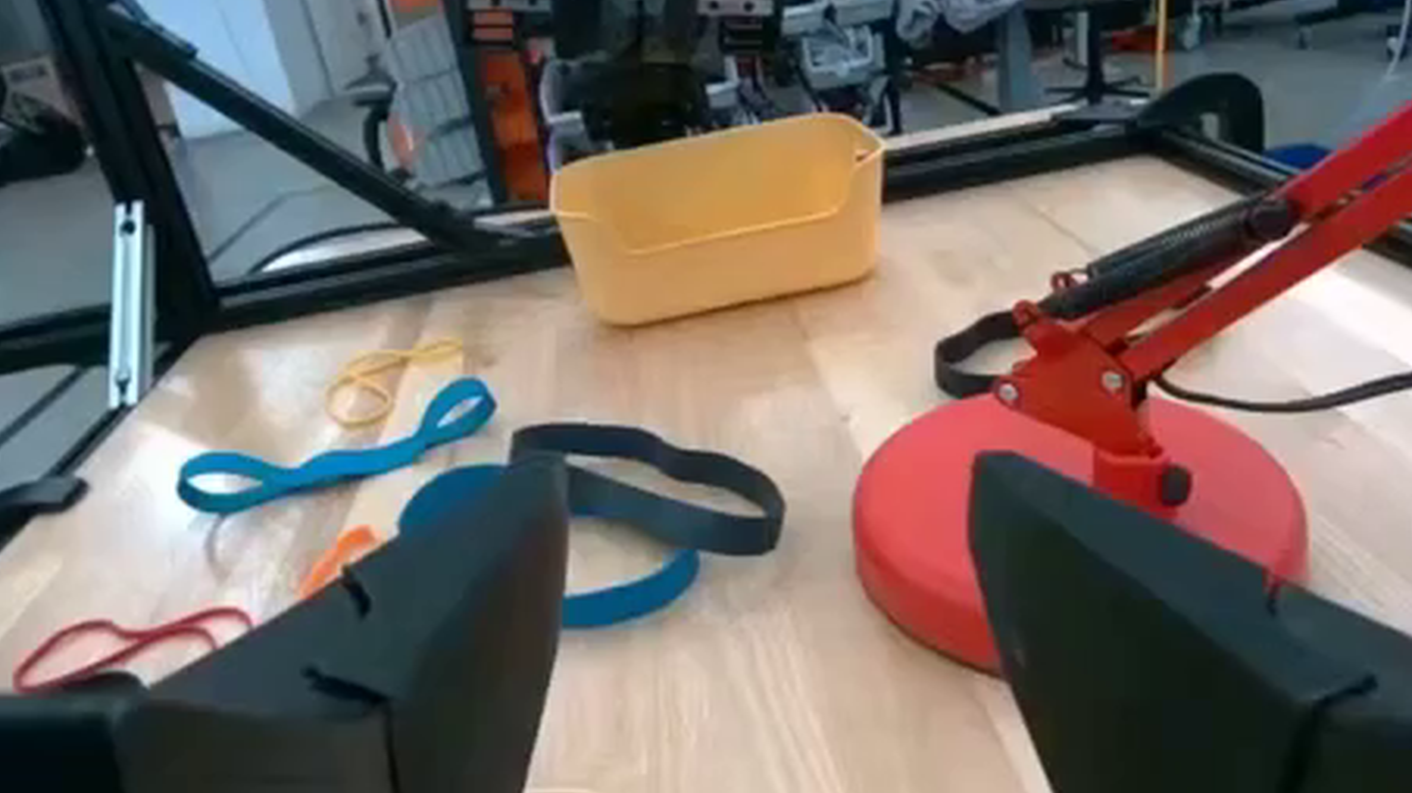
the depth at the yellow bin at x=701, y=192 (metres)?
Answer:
It's about 0.698m away.
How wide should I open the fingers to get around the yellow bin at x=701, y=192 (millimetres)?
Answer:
Around 180mm, I'd say.
